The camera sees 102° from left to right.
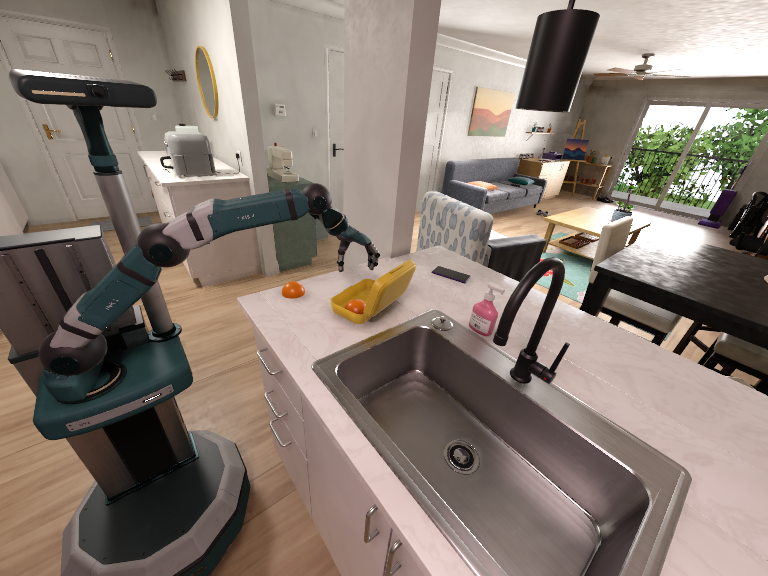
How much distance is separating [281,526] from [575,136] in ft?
28.129

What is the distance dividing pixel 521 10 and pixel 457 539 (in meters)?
4.012

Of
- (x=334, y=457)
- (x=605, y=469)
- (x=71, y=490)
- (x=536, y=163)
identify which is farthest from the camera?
(x=536, y=163)

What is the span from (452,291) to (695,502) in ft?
2.571

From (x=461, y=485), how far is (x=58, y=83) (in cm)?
114.7

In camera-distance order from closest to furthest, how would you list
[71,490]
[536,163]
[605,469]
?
[605,469] < [71,490] < [536,163]

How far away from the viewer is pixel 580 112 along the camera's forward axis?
729.3cm

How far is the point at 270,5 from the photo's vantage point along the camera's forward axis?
2.857m

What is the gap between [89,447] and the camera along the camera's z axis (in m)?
0.951

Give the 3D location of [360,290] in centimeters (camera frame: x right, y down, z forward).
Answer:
(-8.5, 0.9, 111.9)

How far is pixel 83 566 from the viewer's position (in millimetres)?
935

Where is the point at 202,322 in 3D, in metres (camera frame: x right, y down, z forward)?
(-1.375, 0.261, 2.349)

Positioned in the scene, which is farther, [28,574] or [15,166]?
[15,166]

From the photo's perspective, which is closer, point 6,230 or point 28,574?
point 28,574

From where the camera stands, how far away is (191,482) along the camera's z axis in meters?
1.145

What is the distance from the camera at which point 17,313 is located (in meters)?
0.723

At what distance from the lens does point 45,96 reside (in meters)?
0.553

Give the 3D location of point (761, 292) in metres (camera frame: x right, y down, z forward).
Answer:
(1.695, 0.020, 1.392)

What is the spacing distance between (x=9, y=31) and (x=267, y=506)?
4.984 metres

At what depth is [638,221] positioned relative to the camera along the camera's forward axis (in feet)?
13.206

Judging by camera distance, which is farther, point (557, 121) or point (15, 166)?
point (557, 121)

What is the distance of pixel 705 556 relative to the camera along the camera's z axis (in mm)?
496

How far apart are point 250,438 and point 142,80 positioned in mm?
4511
